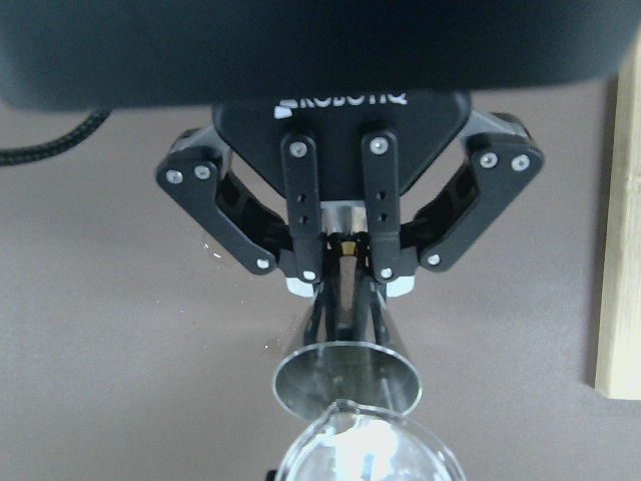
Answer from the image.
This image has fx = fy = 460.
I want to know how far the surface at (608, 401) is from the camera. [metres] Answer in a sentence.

The z-distance from the camera to the surface at (608, 401) is 0.320 m.

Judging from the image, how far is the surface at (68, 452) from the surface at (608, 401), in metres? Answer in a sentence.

The Euclidean distance from the surface at (68, 452) to the surface at (608, 401) measures 0.386 m.

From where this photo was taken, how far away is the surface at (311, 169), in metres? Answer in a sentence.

Seen from the camera, the surface at (311, 169) lies at a depth of 0.138 m.

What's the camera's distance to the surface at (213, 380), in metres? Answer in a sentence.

The distance from the camera to the surface at (213, 380) is 0.329 m.

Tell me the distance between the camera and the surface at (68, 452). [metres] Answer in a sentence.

From where the picture was taken, the surface at (68, 452) is about 0.336 m away.

